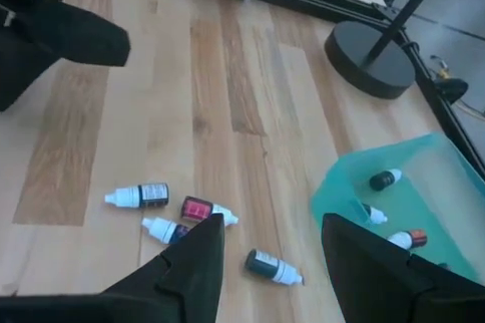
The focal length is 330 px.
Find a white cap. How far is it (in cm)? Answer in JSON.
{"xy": [124, 198], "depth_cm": 25.5}
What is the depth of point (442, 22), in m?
3.222
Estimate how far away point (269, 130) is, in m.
0.373
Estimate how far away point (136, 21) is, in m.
0.397
